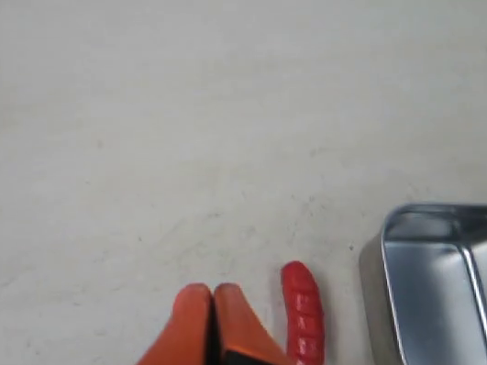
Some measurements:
**Question:** In this wrist-cam shot, is the sausage on the left or the right side of the fingers?
(1) left
(2) right
**Answer:** 2

**Question:** Along the gripper's pointing direction, would the sausage lie beyond a 0.07 meters advance?
(1) Yes
(2) No
**Answer:** 1

**Question:** Which way, up or down in the wrist camera picture, should the jaws move so they point straight at the sausage?
(1) down
(2) up
**Answer:** 1

